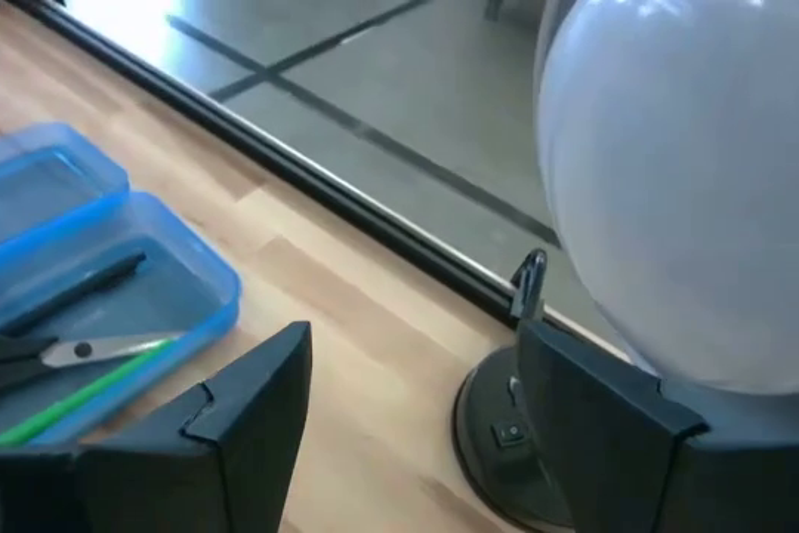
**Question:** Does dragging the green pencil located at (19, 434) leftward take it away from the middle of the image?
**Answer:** yes

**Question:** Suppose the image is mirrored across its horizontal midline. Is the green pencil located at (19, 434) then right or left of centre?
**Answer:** left

